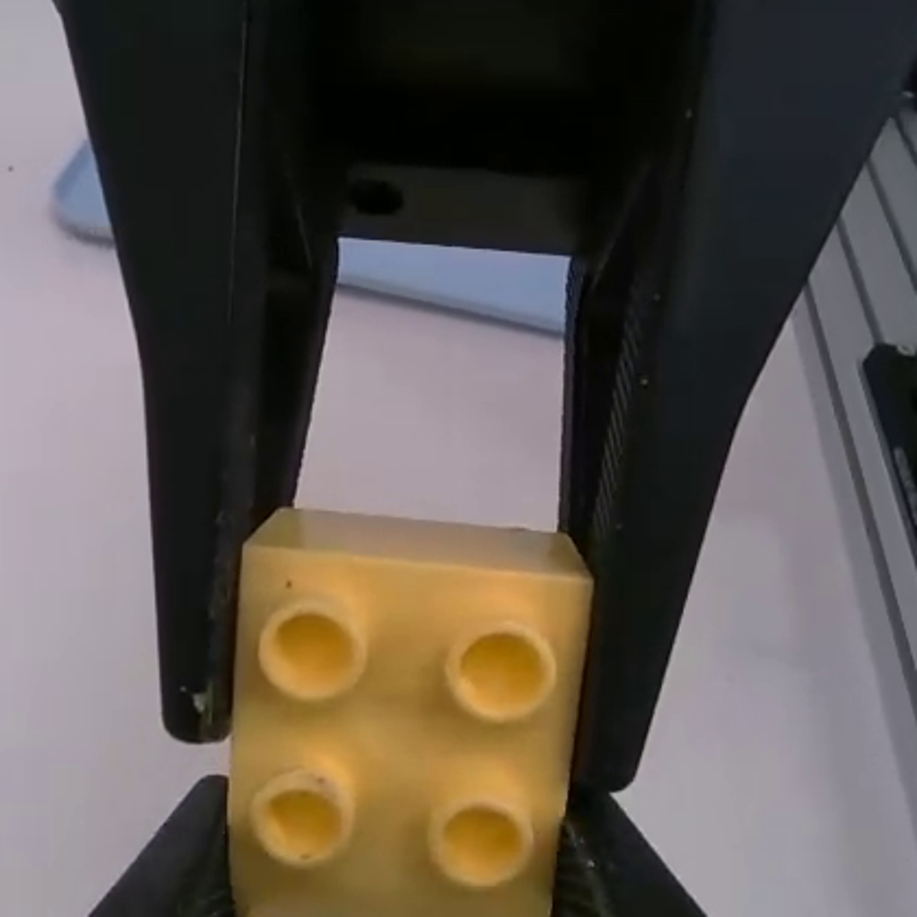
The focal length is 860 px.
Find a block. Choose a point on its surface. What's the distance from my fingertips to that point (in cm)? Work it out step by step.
Where the fingertips would meet: pixel (370, 819), depth ≈ 9.5 cm
Block: pixel (413, 649), depth ≈ 7.5 cm
Forward = object depth - fingertip depth = 7.5 - 9.5 = -2.0 cm
Right of the fingertips ≈ 0.4 cm
Down from the fingertips ≈ -2.2 cm
Straight-line distance = √(forward² + right² + down²) = √((-2.0)² + 0.4² + (-2.2)²) = 3.0 cm
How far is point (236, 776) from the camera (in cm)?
8.1
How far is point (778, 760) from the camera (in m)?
0.362
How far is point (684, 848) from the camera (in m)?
0.333
